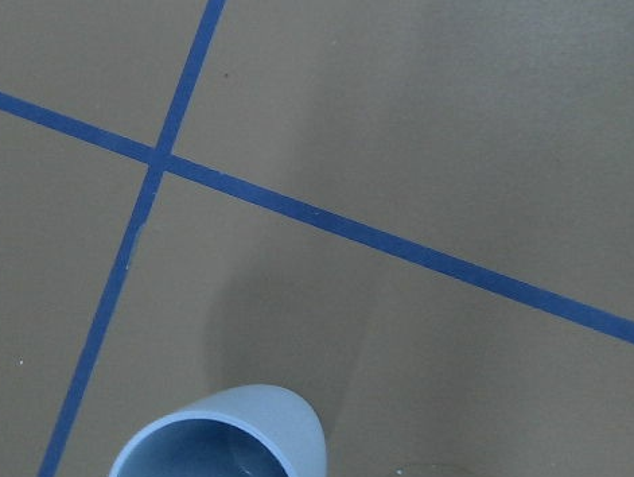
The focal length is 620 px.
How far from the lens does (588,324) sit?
0.30m

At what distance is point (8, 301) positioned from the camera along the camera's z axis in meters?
0.36

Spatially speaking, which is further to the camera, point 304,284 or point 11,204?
point 11,204

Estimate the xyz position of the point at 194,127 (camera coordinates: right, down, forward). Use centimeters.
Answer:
(-6.7, -6.1, 33.9)

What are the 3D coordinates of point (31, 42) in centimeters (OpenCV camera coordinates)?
(-16.7, -11.5, 35.8)

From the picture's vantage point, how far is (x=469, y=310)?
0.31 metres

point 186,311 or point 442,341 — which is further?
point 186,311

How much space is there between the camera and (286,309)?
0.33 metres

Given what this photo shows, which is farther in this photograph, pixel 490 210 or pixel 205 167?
pixel 205 167

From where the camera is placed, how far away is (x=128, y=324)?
34.5cm

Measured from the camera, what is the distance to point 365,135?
322 mm

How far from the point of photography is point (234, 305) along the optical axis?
0.33m

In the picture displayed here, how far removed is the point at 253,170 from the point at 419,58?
10.4 centimetres

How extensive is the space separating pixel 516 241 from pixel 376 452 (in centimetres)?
12.7

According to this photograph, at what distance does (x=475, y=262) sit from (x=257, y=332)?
0.389 ft

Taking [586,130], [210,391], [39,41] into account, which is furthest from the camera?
[39,41]

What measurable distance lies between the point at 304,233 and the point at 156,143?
0.322 feet

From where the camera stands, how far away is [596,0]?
303 mm

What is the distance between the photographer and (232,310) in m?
0.33

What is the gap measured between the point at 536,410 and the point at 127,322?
21.9 cm

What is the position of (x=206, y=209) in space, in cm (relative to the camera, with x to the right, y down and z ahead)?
(-6.0, -1.6, 33.7)

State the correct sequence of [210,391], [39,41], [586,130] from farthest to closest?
[39,41] > [210,391] > [586,130]
